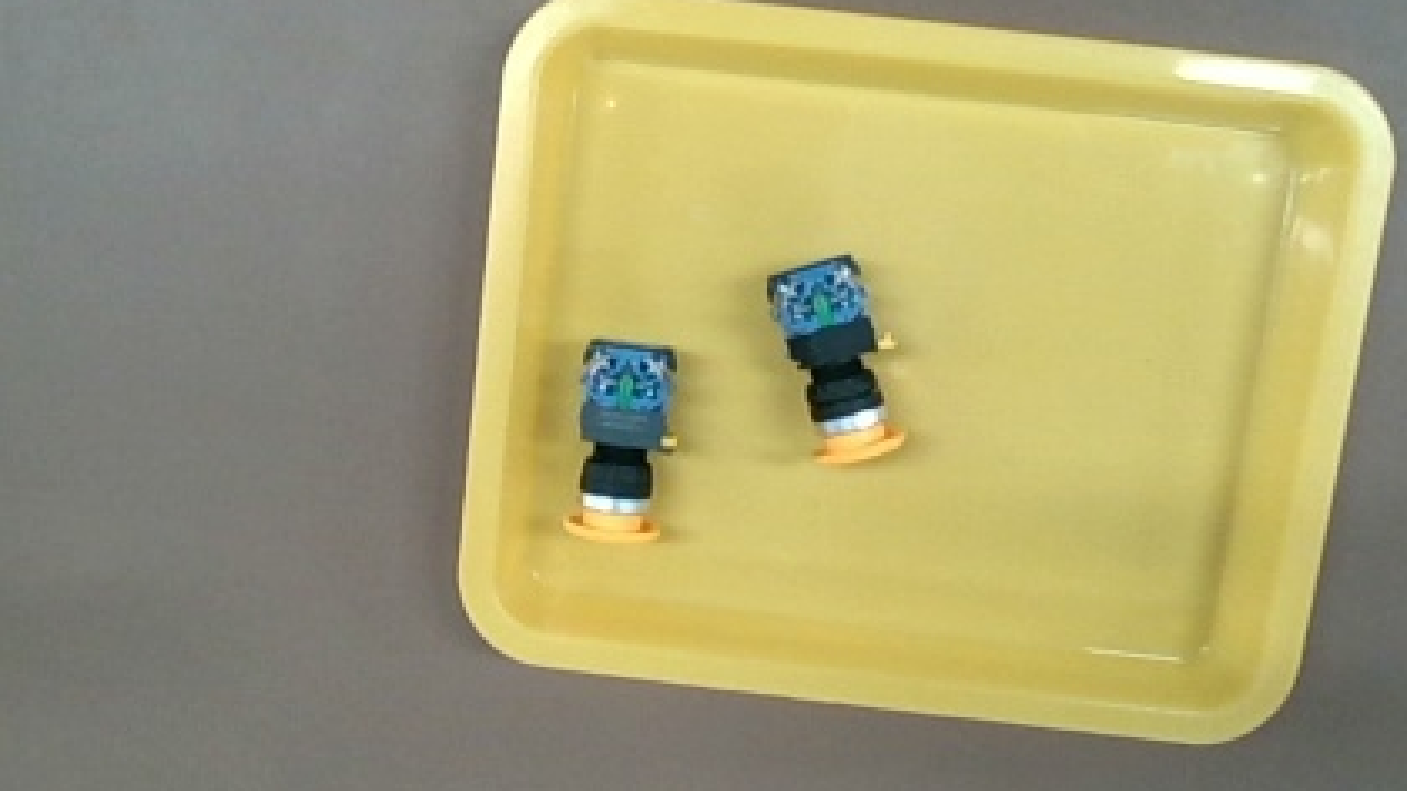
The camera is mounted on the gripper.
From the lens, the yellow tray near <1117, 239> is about 0.512 meters away.
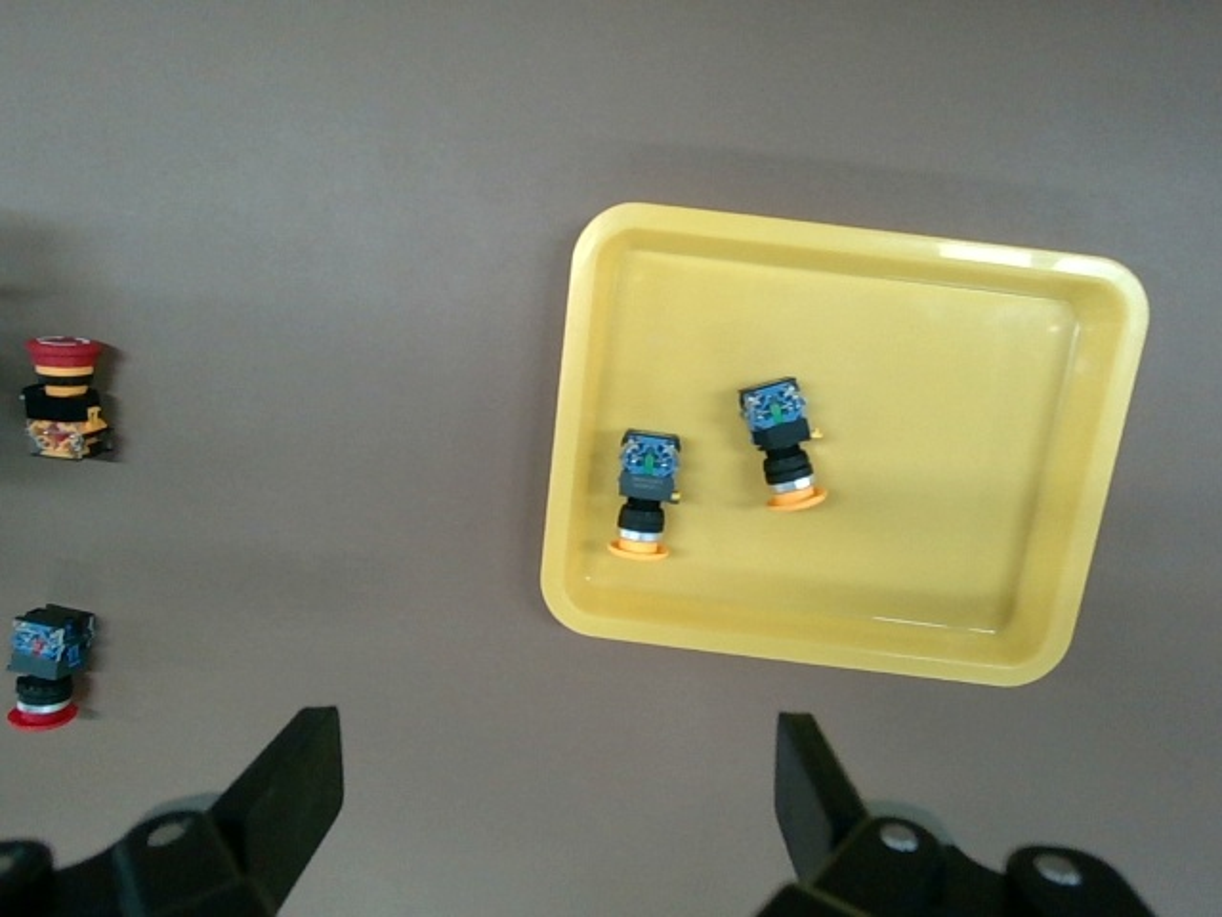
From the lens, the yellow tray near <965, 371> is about 0.456 meters away.
